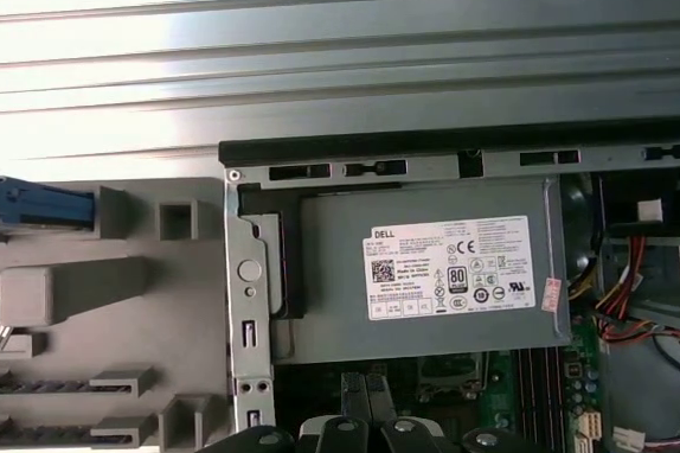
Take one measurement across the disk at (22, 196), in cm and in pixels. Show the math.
Real size ≈ 2.4 cm
Opposite edges: (21, 224), (24, 180)
Apparent size = √((24 - 21)² + (224 - 180)²) = 44 px
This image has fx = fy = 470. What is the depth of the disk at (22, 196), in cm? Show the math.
Depth = focal length × real size / apparent size = 470 × 2.4 / 44 = 25.6 cm
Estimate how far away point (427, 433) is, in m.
0.107
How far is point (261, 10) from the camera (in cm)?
38.2
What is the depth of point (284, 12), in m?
0.383
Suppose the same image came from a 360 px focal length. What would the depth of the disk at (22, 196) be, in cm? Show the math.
Depth = focal length × real size / apparent size = 360 × 2.4 / 44 = 19.6 cm
